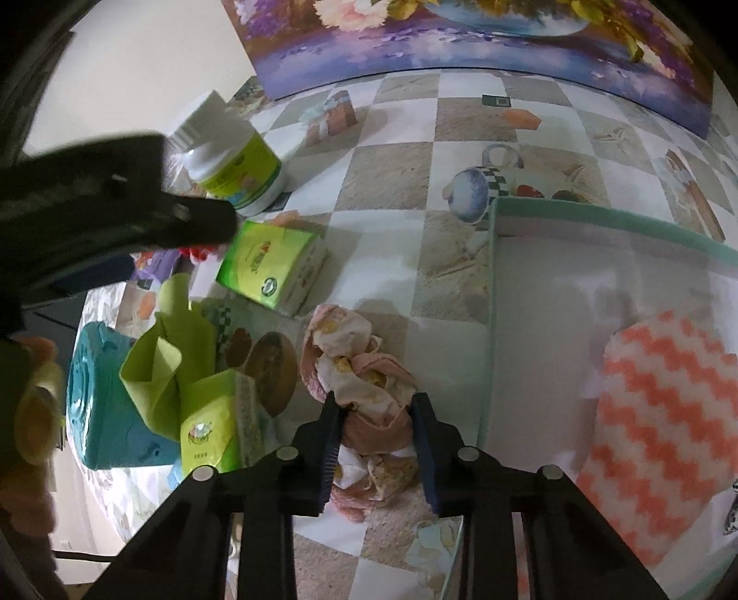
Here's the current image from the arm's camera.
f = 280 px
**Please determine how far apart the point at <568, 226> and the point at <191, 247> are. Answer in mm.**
171

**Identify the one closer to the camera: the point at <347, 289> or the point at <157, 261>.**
point at <347, 289>

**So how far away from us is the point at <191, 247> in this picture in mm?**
83

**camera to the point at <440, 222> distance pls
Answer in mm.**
153

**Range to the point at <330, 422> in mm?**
97

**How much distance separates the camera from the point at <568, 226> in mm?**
115

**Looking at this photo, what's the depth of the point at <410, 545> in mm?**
110

